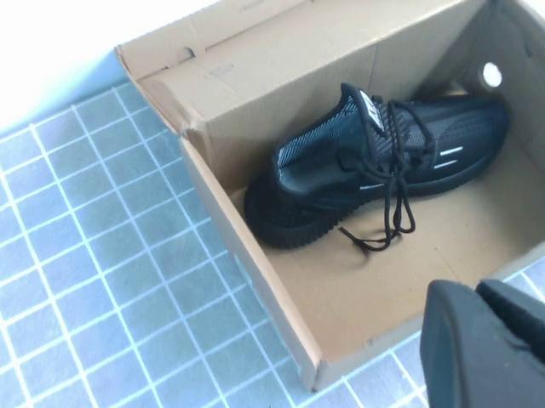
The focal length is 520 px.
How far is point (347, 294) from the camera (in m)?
0.47
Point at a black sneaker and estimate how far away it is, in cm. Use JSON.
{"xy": [371, 149], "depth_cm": 43.9}
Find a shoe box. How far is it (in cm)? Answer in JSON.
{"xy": [243, 72], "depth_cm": 46.4}
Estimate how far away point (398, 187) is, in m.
0.46
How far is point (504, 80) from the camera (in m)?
0.50
